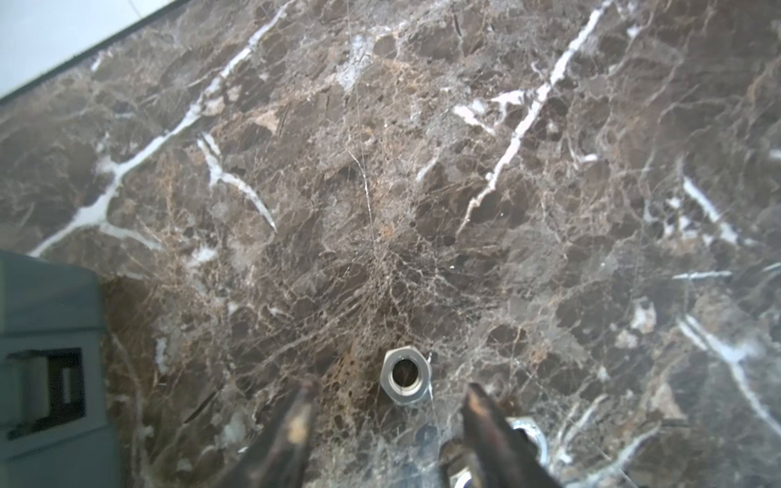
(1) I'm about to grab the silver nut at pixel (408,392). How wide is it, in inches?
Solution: The breadth of the silver nut at pixel (408,392) is about 0.9 inches.
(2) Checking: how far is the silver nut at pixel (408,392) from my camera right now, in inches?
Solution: The depth of the silver nut at pixel (408,392) is 5.0 inches.
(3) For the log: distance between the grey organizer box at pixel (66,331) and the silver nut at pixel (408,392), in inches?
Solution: Going straight from the grey organizer box at pixel (66,331) to the silver nut at pixel (408,392) covers 5.8 inches.
